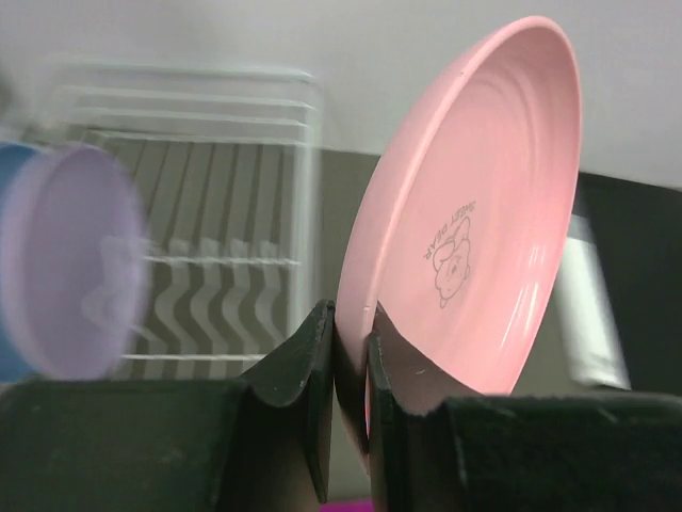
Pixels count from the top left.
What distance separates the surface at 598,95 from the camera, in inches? About 20.1 inches.
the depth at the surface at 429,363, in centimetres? It's about 8.9 centimetres away.
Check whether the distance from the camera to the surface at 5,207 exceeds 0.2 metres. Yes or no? yes
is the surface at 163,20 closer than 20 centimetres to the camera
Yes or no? no
